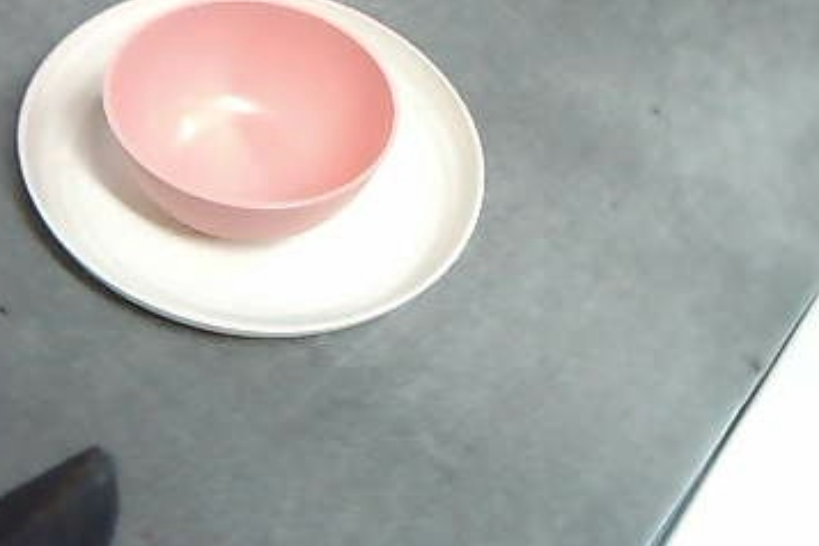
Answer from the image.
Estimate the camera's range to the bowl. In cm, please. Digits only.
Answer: 48.8
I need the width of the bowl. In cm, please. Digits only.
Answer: 11.8
